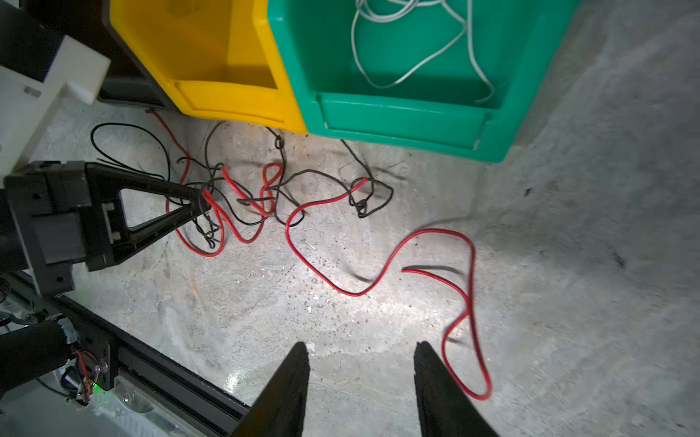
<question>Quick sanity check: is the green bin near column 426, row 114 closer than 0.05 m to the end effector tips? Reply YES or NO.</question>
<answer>NO</answer>
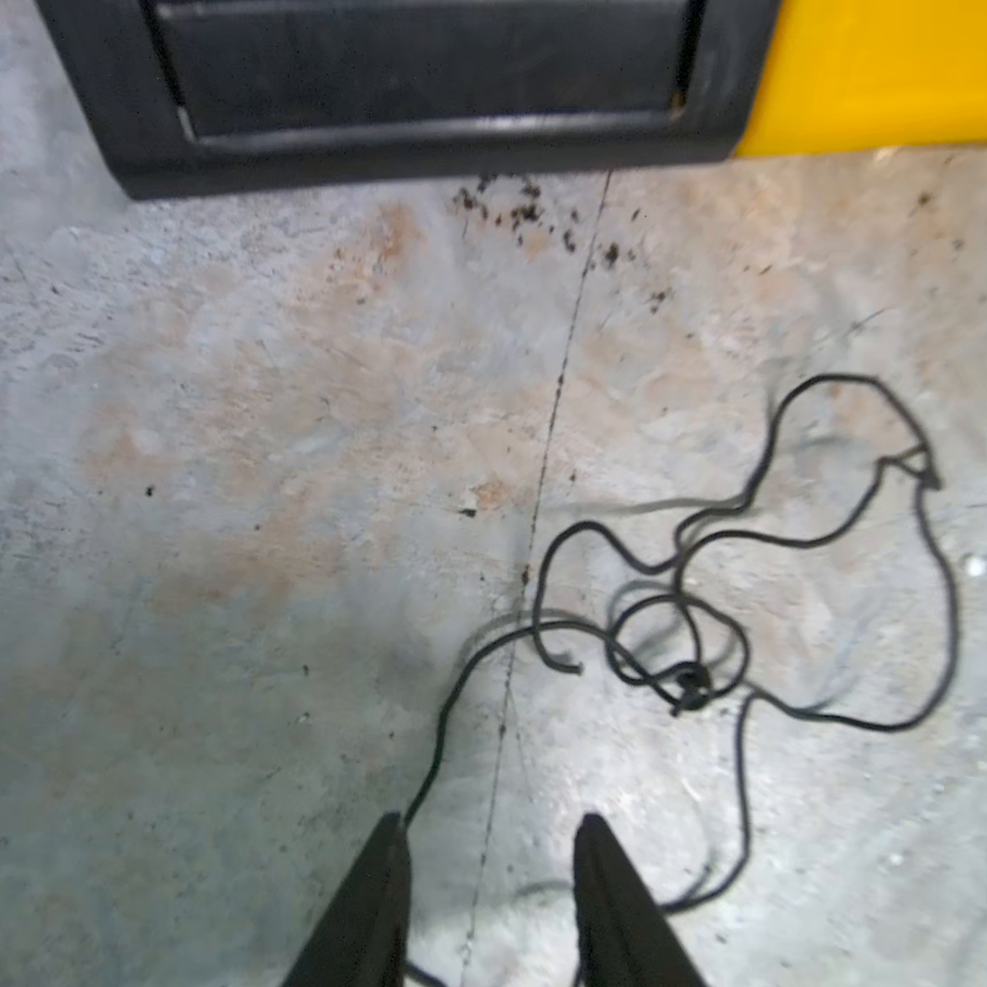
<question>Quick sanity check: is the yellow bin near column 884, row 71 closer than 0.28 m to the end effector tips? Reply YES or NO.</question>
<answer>YES</answer>
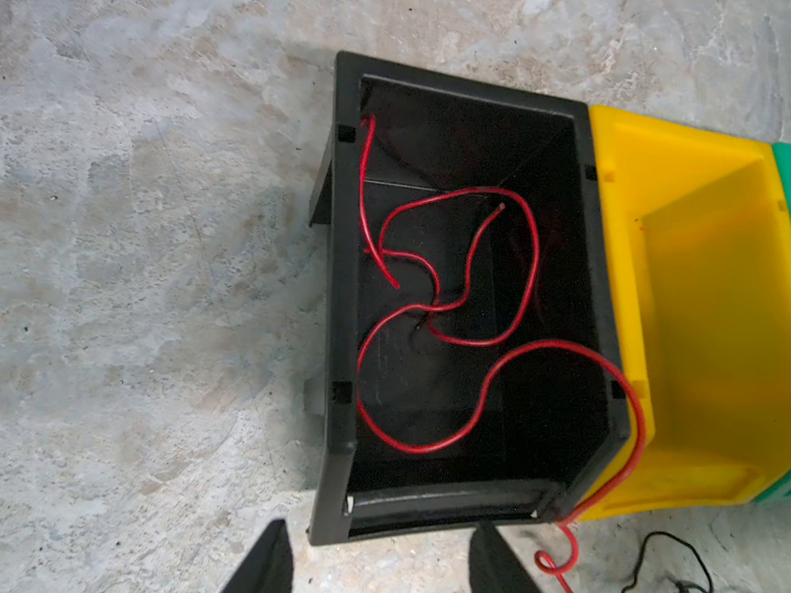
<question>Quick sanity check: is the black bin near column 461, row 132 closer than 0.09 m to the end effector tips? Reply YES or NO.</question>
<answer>NO</answer>
